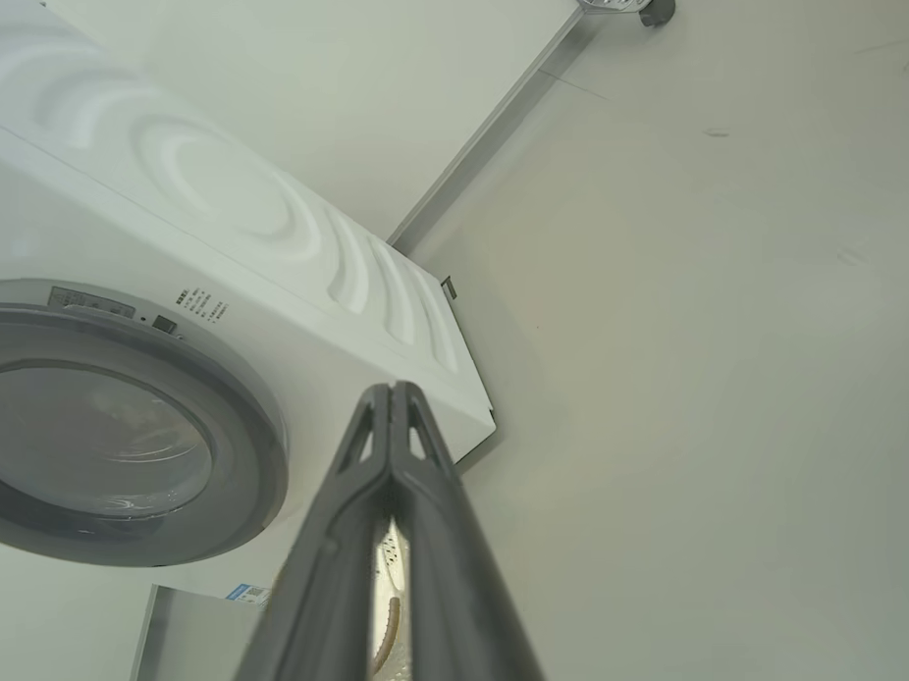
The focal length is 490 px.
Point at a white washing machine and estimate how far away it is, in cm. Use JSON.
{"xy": [89, 320], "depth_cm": 43.2}
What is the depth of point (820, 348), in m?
0.429
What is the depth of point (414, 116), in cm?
102.8
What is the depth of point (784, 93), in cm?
57.8
